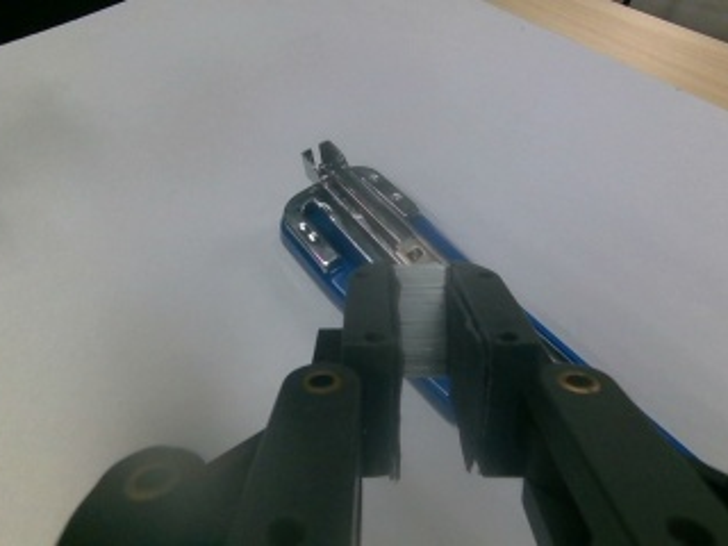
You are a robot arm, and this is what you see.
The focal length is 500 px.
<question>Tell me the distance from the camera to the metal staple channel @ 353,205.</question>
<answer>20.9 cm</answer>
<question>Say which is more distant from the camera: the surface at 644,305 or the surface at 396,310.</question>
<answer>The surface at 644,305</answer>
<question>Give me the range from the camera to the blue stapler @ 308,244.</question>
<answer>22.2 cm</answer>
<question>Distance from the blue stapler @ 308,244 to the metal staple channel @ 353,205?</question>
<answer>2.9 cm</answer>
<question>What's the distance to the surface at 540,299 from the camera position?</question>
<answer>20.7 cm</answer>
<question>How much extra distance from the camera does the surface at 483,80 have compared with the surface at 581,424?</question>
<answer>24.3 cm</answer>
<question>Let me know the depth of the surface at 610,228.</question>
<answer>22.5 cm</answer>
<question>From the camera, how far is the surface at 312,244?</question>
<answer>22.0 cm</answer>
